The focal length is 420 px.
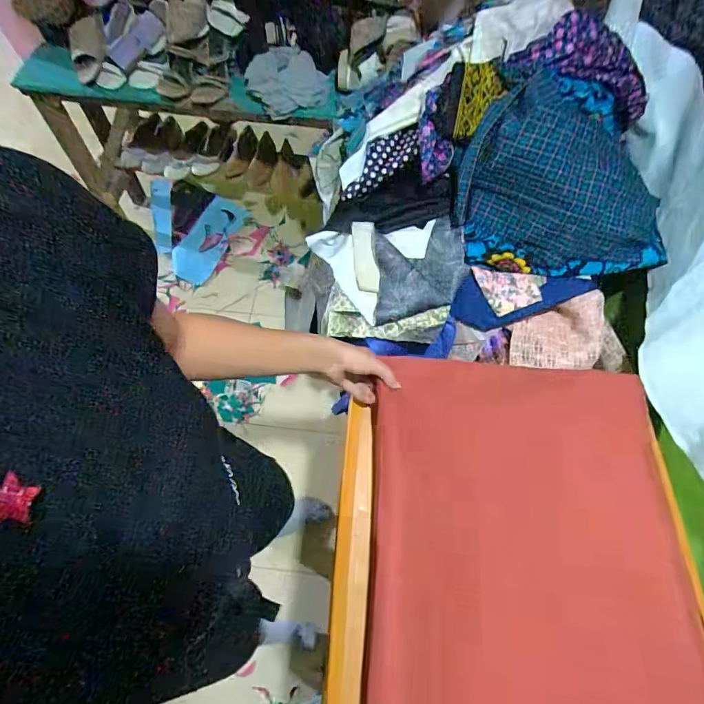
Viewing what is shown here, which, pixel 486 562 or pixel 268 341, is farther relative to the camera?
pixel 486 562

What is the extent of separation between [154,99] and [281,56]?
36.3cm

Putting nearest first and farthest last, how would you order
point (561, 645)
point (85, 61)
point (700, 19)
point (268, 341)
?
point (268, 341) → point (561, 645) → point (700, 19) → point (85, 61)

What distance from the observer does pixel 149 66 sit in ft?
3.653

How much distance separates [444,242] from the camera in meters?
0.859

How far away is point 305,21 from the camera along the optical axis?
3.523ft

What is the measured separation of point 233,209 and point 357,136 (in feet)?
3.045

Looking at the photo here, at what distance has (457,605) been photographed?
70.4 centimetres

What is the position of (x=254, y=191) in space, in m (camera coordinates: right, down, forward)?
(-0.393, -0.648, 1.690)

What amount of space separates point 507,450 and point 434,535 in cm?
20.3

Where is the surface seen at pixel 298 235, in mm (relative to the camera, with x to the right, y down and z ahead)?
(-216, -471, 1693)

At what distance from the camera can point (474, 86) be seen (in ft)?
2.518

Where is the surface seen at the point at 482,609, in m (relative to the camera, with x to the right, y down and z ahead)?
(0.217, 0.427, 0.696)

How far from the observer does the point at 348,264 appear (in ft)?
2.980

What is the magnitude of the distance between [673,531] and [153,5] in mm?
1602

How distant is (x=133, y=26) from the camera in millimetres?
1091

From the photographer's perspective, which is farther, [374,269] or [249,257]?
[249,257]

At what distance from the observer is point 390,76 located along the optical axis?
3.063 ft

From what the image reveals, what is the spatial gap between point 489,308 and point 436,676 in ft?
2.109

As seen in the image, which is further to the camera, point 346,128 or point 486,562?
point 346,128

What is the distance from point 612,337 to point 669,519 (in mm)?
370

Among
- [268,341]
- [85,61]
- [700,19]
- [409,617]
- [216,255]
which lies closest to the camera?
[268,341]

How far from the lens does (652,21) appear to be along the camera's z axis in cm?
85.5
